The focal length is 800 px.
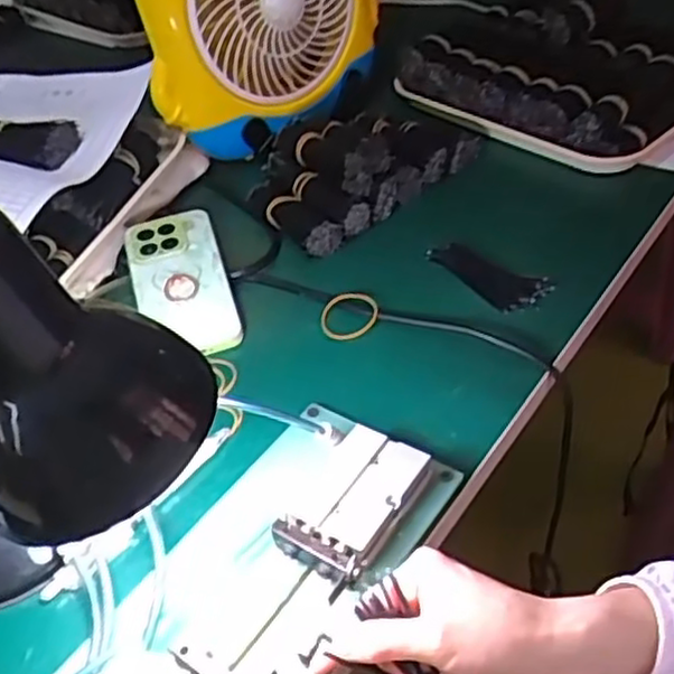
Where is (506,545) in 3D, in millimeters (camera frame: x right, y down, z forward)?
(250, 307, 1179)

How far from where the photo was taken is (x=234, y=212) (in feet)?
2.432

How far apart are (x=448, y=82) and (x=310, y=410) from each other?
1.376 feet

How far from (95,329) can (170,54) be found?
1.528 ft

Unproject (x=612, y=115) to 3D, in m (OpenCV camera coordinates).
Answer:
(0.245, -0.196, 0.700)

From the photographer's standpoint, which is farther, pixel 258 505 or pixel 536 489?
pixel 536 489

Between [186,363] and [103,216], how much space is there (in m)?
0.371

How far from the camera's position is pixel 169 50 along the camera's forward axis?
725 millimetres

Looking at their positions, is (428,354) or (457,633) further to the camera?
(428,354)

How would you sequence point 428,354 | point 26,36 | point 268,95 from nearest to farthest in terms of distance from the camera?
point 428,354, point 268,95, point 26,36

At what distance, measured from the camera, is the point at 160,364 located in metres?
0.359

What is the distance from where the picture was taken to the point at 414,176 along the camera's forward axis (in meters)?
0.721

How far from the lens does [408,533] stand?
0.467m

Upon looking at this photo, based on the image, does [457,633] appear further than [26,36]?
No

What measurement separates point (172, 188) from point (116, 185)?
0.254ft

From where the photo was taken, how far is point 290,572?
462 millimetres

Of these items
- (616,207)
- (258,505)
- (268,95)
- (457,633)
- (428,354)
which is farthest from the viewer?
(268,95)

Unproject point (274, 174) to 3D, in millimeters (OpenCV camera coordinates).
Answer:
(-55, -144, 711)

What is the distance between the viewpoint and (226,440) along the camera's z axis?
545 millimetres

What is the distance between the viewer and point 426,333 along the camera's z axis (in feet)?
1.929

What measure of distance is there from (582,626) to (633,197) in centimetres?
42.7

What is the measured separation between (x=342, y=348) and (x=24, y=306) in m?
0.321

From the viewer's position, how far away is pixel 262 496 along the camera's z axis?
1.583 feet
